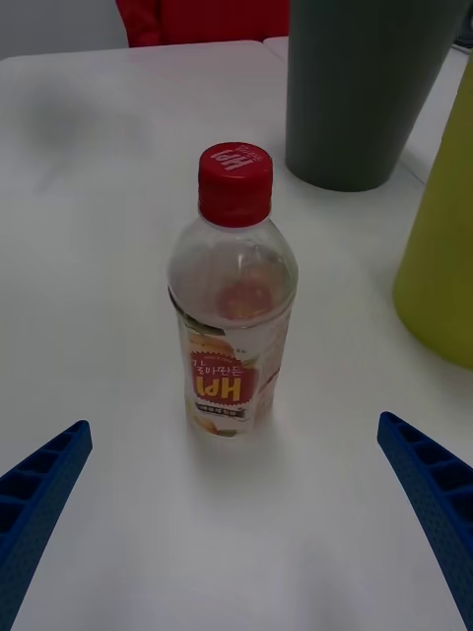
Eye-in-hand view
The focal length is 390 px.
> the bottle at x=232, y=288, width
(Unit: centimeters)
6.1 cm.
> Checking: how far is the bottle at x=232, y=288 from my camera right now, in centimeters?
17.4 cm.
